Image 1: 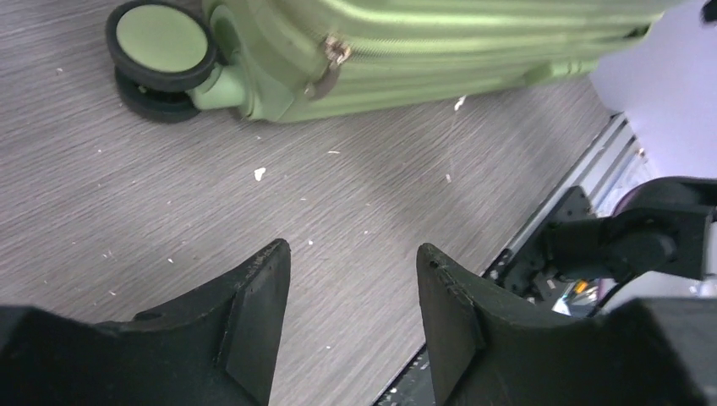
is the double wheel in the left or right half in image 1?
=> Left
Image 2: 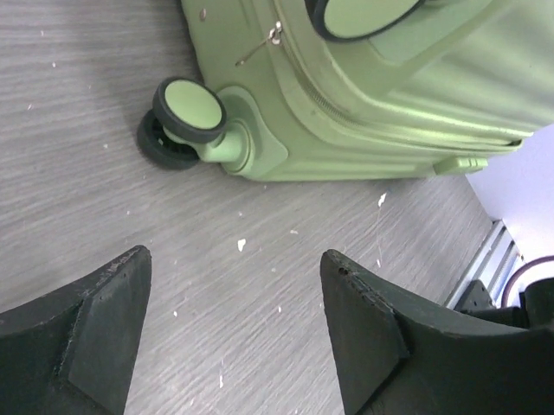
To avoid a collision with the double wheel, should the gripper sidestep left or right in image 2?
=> Right
